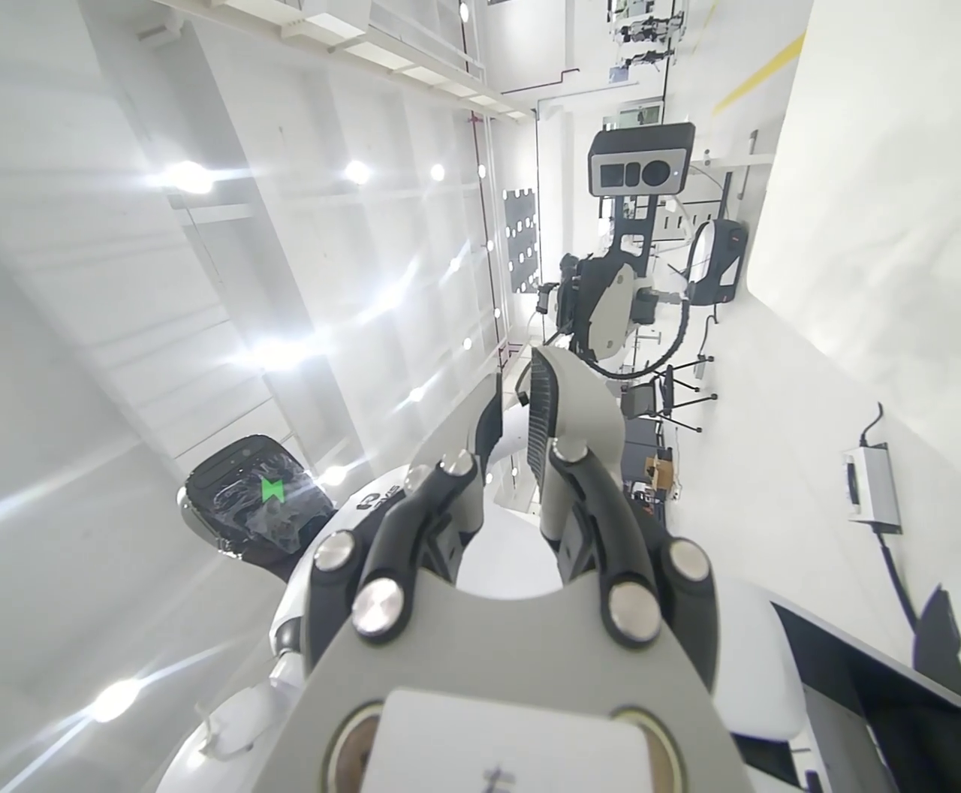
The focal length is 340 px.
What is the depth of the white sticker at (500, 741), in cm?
5.2
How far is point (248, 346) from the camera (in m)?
3.427
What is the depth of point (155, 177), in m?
2.606
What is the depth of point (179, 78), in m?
2.863
